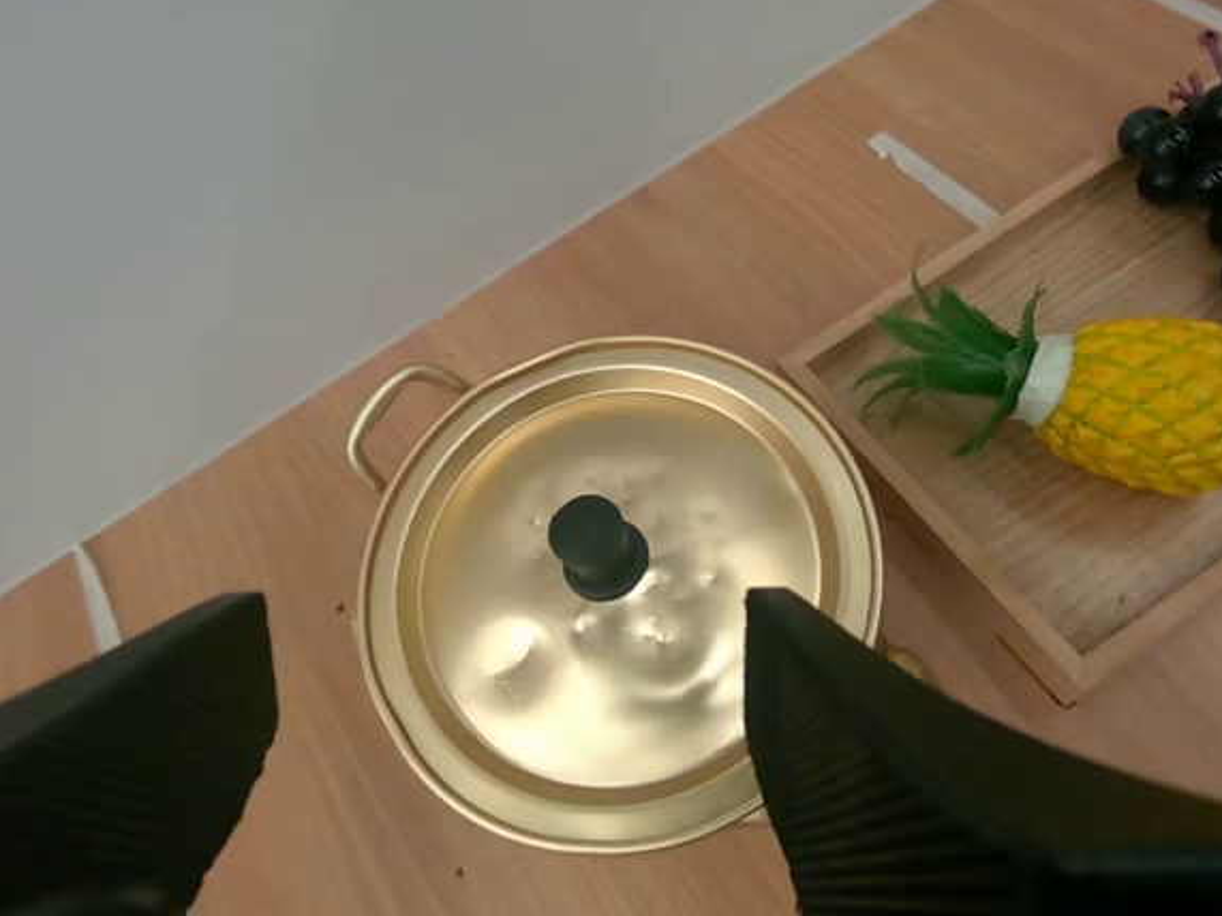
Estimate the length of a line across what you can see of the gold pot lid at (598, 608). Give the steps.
Real size ≈ 16.8 cm
Edges: (460, 807), (763, 372)
Size in the image = √((763 − 460)² + (807 − 372)²) = 530 px
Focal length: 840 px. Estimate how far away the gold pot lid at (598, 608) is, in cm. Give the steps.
Depth = focal length × real size / size in the image = 840 × 16.8 / 530 = 26.6 cm
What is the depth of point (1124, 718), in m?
0.274
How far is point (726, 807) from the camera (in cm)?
22.2
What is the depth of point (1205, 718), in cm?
26.8
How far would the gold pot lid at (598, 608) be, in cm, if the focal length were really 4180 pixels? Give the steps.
Depth = focal length × real size / size in the image = 4180 × 16.8 / 530 = 132.5 cm
